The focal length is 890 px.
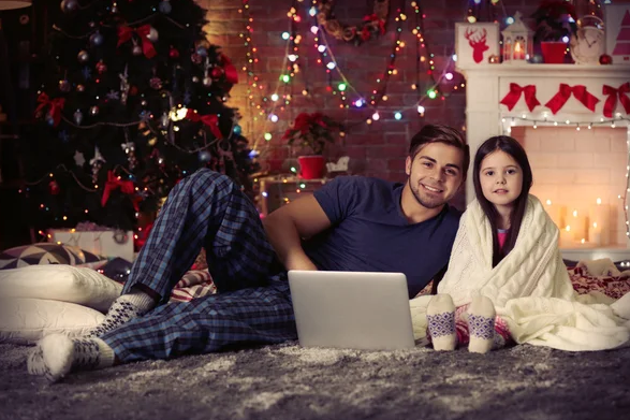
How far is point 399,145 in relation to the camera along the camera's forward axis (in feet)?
18.6

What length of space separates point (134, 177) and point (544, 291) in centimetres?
273

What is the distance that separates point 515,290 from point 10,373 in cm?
132

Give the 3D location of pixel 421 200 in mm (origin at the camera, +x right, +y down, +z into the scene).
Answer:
(310, -28, 2610)

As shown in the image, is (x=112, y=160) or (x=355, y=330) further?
(x=112, y=160)

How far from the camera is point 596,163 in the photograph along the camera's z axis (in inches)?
209

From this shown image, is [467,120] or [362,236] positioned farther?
[467,120]

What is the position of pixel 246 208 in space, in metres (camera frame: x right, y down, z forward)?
(-0.19, 0.00, 2.44)

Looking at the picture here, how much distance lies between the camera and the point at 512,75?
5115 millimetres

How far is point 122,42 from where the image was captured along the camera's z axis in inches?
181

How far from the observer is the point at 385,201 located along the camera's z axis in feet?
8.87

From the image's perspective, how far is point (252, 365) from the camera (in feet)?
7.11

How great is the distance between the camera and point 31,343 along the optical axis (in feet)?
8.18

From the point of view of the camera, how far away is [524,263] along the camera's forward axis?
247 cm

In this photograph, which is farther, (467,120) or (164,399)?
(467,120)

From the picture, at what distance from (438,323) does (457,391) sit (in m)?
0.37

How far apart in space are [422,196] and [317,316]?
1.78ft

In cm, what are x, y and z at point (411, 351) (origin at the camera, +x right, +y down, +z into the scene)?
(24, 35, 224)

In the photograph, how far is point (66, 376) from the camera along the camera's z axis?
2034mm

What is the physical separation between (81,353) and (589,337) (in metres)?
1.26

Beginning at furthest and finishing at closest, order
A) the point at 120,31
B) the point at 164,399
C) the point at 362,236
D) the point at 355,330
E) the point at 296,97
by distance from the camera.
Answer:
the point at 296,97, the point at 120,31, the point at 362,236, the point at 355,330, the point at 164,399

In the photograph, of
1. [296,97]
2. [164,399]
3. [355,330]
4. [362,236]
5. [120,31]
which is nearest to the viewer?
[164,399]

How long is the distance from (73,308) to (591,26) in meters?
3.66
